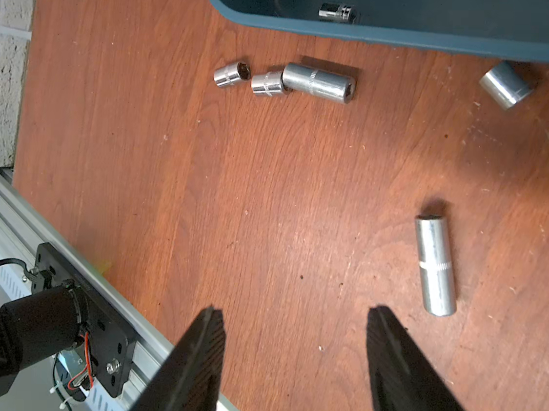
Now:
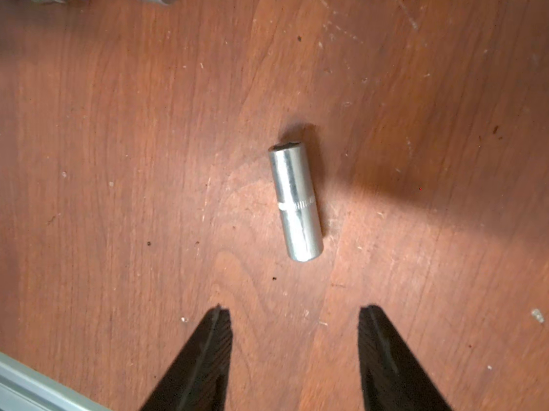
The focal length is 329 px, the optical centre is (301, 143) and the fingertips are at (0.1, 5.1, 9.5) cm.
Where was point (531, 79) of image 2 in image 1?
out of view
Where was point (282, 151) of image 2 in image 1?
[428, 221]
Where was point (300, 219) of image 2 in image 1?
[438, 279]
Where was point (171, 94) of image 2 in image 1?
[336, 165]
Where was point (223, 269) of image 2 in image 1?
[361, 311]
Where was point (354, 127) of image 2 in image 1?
[490, 210]
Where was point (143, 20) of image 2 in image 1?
[324, 111]
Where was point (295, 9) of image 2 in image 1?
[444, 114]
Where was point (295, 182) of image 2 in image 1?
[437, 247]
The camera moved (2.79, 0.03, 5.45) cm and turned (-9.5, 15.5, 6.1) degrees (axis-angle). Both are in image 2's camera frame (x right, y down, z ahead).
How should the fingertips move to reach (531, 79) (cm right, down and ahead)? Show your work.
In image 1: out of view, so can't triangulate
Depth ≈ 12.3 cm
Right of the camera ≈ 8.6 cm
Down from the camera ≈ -2.2 cm
Offset = (right, down, depth) - fingertips = (8.6, -2.2, 12.3) - (0.1, 5.1, 9.5) = (8.5, -7.3, 2.8) cm
Between the fingers? no
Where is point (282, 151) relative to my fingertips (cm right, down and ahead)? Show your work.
In image 1: (428, 221)
Lens distortion: small
Corrected for the turn = (428, 221) rotated by (9.5, -15.5, -6.1) degrees = (336, 154)
Parallax in x = 336 - 282 = 54 px
Pixels from centre = 336 - 301 = 35 px
Depth = (focal length · move right - pixels from centre · move ahead) / parallax = (329 · 2.79 - 35 · 5.45) / 54 = (917.91 - 190.75) / 54 = 727.16 / 54 = 13.5 cm
Right of the camera = (x - centre x) · depth / focal length = (282 - 301) · 13.5 / 329 = -0.8 cm
Down from the camera = (y - centre y) · depth / focal length = (151 - 143) · 13.5 / 329 = 0.3 cm
Offset = (right, down, depth) - fingertips = (-0.8, 0.3, 13.5) - (0.1, 5.1, 9.5) = (-0.9, -4.8, 4.0) cm
Between the fingers? no
